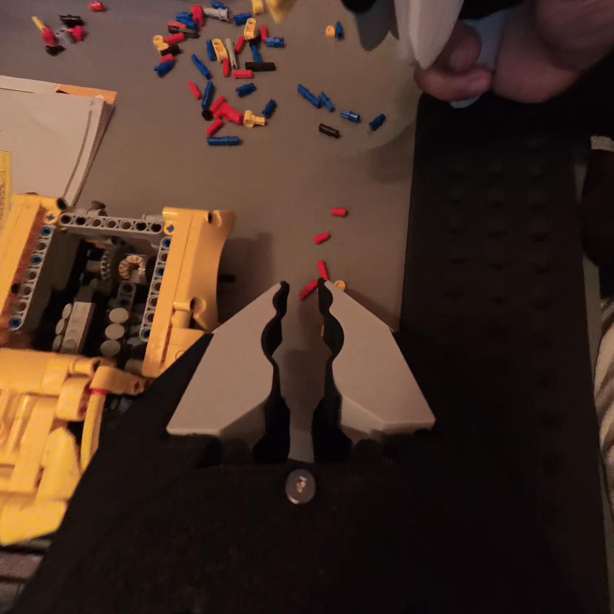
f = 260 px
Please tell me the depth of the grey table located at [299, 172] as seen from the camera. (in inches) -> 7.7
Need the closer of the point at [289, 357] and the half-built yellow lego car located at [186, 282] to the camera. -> half-built yellow lego car located at [186, 282]
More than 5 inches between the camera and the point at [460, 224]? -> Yep
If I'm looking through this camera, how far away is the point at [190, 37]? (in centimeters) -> 22.3
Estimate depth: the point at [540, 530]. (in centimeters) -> 12.5
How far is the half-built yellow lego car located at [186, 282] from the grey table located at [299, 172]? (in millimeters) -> 126
